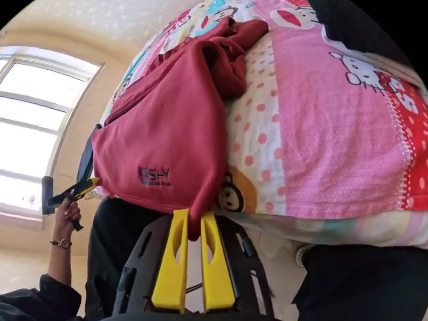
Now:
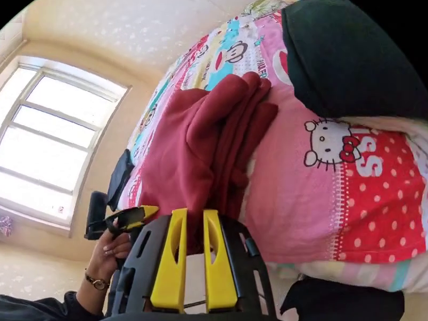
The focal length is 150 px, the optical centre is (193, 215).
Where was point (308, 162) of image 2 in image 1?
[352, 81]
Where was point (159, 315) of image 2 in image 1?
on the gripper
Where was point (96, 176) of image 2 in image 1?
[66, 159]
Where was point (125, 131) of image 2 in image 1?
[97, 109]
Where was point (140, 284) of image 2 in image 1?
on the gripper
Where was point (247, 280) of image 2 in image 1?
on the gripper
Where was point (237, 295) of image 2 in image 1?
on the gripper
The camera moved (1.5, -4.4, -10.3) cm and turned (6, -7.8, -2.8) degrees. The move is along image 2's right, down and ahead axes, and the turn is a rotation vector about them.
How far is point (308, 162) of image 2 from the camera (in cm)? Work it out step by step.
In image 1: (352, 81)
Lens distortion: too large to triangulate
Estimated depth ≈ 14.2 cm
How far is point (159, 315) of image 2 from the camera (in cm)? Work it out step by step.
In image 1: it moves with the camera, so can't triangulate
Estimated depth ≈ 4.9 cm
